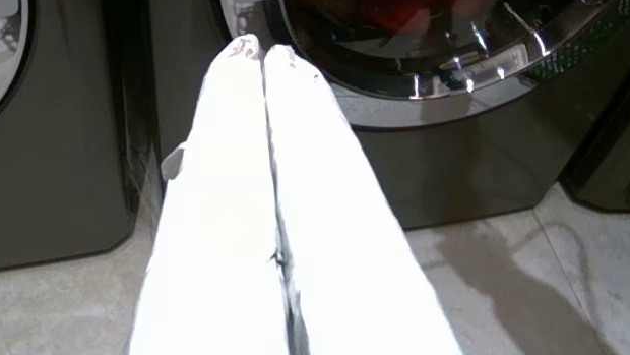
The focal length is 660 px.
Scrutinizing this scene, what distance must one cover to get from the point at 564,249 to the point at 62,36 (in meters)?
0.897

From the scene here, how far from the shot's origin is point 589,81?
3.218 ft

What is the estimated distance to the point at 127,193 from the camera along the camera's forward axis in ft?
3.290

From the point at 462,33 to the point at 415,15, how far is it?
79mm

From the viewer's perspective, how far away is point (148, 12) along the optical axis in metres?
0.720

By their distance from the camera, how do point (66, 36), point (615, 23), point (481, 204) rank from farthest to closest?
point (481, 204)
point (615, 23)
point (66, 36)

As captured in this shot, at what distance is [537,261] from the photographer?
3.908 feet

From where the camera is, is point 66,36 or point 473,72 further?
point 473,72

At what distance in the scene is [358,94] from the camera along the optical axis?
0.854 meters

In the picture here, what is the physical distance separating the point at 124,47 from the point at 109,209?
11.11 inches

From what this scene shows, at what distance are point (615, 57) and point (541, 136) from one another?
0.157 metres

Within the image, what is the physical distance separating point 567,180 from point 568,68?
1.256ft

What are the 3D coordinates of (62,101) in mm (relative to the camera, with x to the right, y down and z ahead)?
(-310, -92, 782)

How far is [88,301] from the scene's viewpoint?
1027 mm

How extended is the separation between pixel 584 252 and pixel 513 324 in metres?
0.203

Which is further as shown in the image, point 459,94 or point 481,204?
point 481,204

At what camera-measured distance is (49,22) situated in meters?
0.684

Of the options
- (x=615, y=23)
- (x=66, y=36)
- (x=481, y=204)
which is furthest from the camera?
(x=481, y=204)

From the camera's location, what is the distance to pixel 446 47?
86.5cm

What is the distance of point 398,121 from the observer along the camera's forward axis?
919 millimetres

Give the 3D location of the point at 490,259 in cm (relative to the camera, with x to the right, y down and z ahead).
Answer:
(27.9, 13.2, 118.0)

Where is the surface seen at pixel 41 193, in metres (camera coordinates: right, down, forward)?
(-0.387, 0.025, 0.904)
